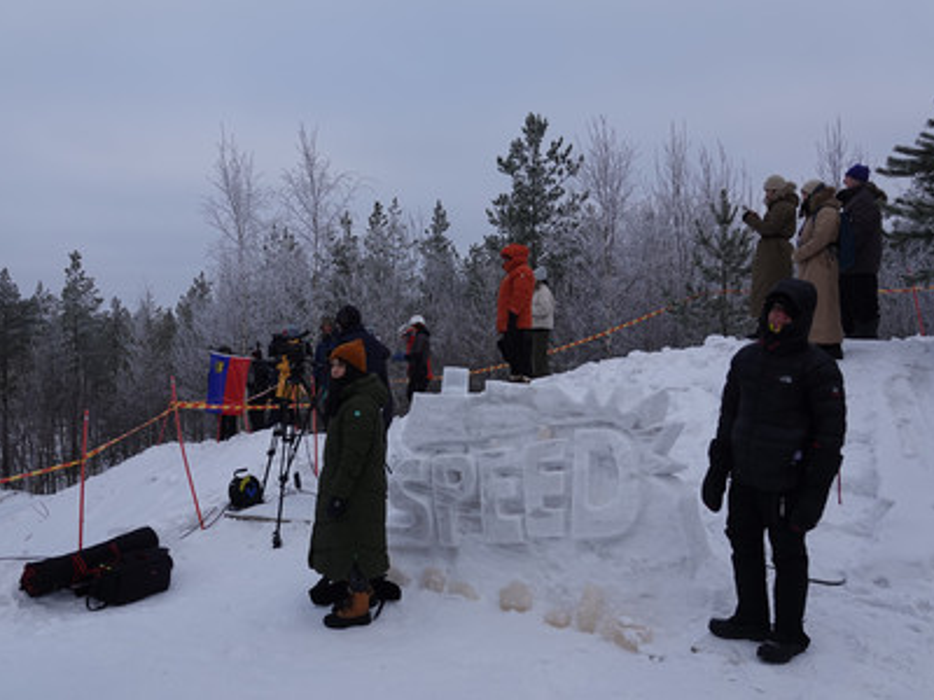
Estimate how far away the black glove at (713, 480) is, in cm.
385.0
